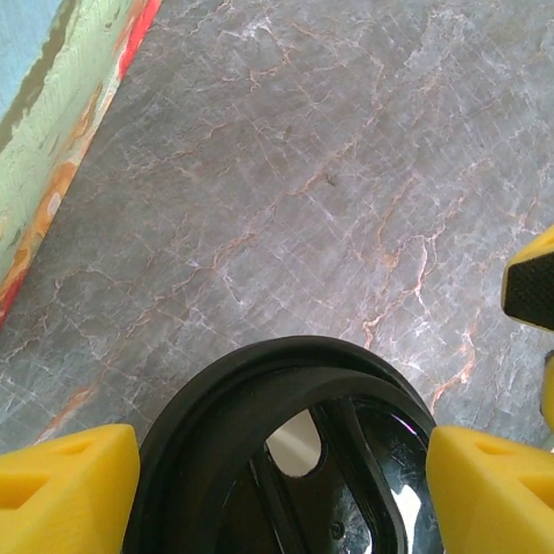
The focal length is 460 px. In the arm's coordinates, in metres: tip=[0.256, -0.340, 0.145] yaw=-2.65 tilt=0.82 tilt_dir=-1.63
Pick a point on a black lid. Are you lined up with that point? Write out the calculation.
Black lid: pixel (248, 398)
Where the gripper would land if it went straight down: (270, 442)
Error right in the picture ≈ -0.003 m
Error up in the picture ≈ 0.009 m
Picture right, in the arm's axes = (cos(yaw), sin(yaw)) = (cos(-2.65), sin(-2.65)) = (-0.882, -0.472)
Picture up, in the arm's axes = (-sin(yaw), cos(yaw)) = (0.472, -0.882)
Move = error right × picture right + error up × picture up = -0.003 × (-0.882, -0.472) + 0.009 × (0.472, -0.882) = (0.007, -0.007) m
New position = tip + move = (0.256, -0.340) + (0.007, -0.007) = (0.263, -0.347) m
Distance to move = √(0.007² + (-0.007)²) = 0.010 m
Lined up (within 0.02 m)? 0.010 < 0.02, so yes
